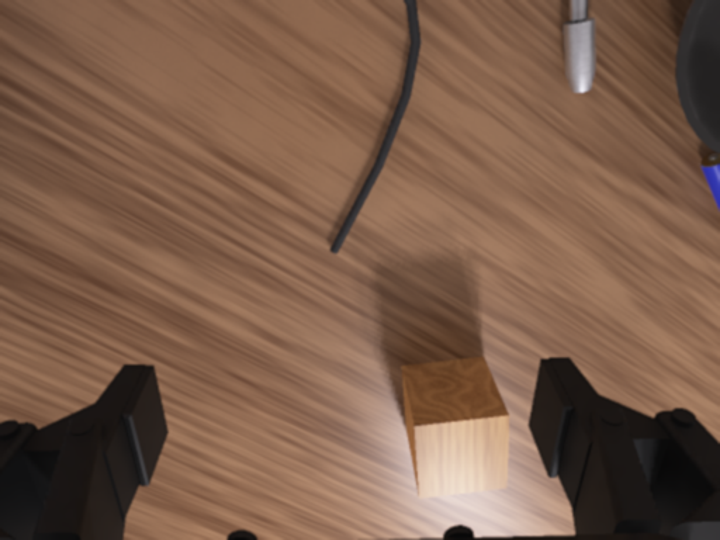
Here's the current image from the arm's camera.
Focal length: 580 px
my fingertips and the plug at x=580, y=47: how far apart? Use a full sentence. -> From the end effector fingertips to the plug at x=580, y=47 it is 5.8 in.
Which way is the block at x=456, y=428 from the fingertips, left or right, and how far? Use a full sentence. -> Lining my fingers up with the block at x=456, y=428 takes a sideways move of 1.7 in right.
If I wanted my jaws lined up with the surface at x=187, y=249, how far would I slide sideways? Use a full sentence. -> The lateral move that lines the hand up with the surface at x=187, y=249 is 2.6 in left.
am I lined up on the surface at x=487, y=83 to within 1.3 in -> no
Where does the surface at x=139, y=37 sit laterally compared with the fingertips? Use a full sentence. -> Relative to the jaws, the side-to-side position of the surface at x=139, y=37 is 2.8 in left.
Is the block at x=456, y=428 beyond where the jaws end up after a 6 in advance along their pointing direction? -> no
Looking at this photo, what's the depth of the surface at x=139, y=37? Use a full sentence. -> The distance from the camera to the surface at x=139, y=37 is 7.9 in.
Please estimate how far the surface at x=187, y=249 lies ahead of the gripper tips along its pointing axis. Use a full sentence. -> The along-axis distance from the fingertips to the surface at x=187, y=249 works out to 4.0 in.
